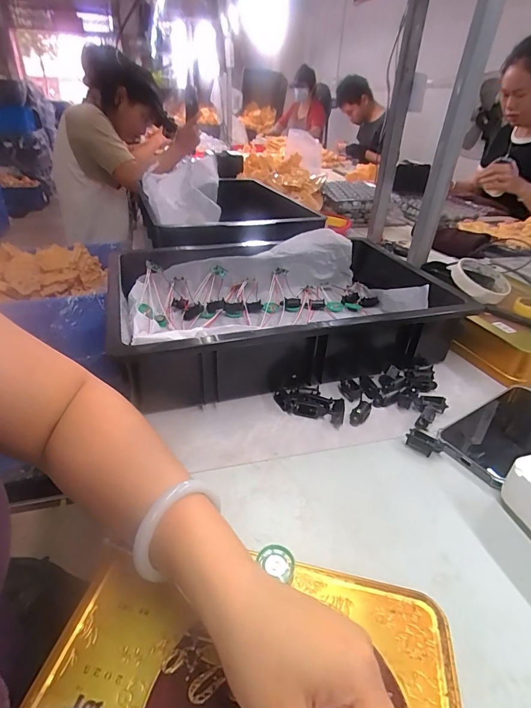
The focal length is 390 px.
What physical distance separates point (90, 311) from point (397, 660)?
0.83 metres

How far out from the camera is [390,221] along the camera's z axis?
1195mm

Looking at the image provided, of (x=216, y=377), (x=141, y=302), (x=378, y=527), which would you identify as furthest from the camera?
(x=141, y=302)

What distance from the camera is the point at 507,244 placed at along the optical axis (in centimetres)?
94.7

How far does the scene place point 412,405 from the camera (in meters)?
0.46

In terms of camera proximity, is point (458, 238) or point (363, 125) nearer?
point (458, 238)

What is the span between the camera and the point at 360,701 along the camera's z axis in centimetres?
17.6

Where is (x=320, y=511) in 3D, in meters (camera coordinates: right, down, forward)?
(0.048, 0.137, 0.342)

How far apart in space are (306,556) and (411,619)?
0.267ft

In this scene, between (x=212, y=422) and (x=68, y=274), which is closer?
(x=212, y=422)

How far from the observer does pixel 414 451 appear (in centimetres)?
40.3

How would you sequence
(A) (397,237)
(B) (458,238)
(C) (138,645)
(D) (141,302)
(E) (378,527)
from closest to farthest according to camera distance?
(C) (138,645) → (E) (378,527) → (D) (141,302) → (B) (458,238) → (A) (397,237)

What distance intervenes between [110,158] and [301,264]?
85.0cm

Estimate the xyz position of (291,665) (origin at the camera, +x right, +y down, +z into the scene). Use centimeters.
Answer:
(1.2, 14.5, 18.4)

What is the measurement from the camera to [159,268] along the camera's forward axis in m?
0.61

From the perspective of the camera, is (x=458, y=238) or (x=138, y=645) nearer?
(x=138, y=645)

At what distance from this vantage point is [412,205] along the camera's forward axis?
1.22 metres

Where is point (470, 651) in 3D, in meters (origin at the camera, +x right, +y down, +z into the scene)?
(0.133, 0.193, 0.256)

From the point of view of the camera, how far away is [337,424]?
1.414ft

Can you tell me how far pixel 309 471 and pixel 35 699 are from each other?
0.809 ft

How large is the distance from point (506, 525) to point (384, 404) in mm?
166

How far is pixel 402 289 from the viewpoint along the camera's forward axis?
1.953ft

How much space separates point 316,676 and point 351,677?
16mm
